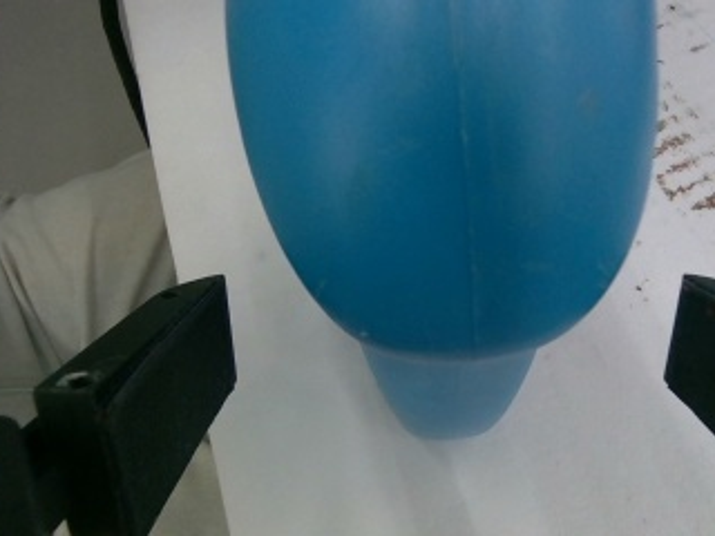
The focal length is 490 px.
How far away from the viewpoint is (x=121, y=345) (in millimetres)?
75

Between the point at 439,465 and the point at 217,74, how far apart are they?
235mm

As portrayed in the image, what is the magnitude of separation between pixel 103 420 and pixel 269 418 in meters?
0.143

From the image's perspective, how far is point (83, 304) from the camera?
0.404 metres

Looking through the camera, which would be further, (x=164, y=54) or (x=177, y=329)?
(x=164, y=54)

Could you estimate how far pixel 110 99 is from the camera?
1204 mm

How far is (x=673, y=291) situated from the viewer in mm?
191

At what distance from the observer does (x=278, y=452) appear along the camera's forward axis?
19.3 centimetres

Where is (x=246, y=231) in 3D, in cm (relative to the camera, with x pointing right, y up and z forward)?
(-5.2, 1.7, 23.6)

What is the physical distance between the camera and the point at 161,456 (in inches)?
2.91

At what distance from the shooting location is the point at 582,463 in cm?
17.2

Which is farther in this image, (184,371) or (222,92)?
(222,92)

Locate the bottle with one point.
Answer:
(445, 168)

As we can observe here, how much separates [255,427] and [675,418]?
6.42 inches

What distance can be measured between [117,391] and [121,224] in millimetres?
393

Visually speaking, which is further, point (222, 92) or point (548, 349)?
point (222, 92)

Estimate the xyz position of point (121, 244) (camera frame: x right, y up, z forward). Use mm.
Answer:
(-192, 19, 416)

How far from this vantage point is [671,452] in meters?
0.168
